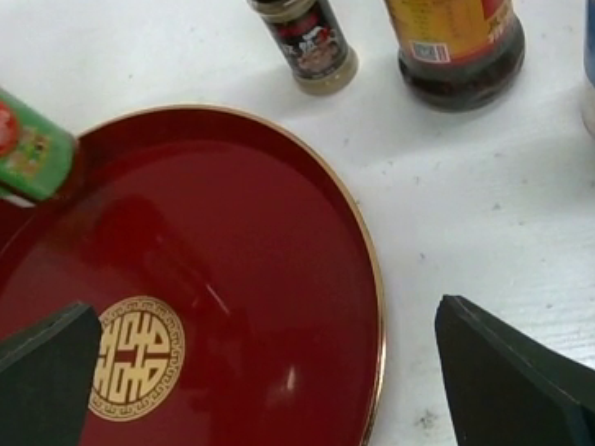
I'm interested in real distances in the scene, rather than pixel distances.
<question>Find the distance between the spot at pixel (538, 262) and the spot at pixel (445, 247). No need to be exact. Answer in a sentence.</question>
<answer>A string stretched from the spot at pixel (538, 262) to the spot at pixel (445, 247) would measure 0.04m.</answer>
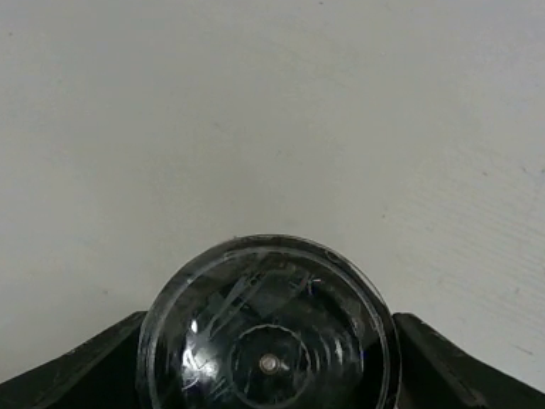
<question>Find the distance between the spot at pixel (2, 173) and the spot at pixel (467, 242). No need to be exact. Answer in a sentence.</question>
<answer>A string stretched from the spot at pixel (2, 173) to the spot at pixel (467, 242) would measure 0.24m.</answer>
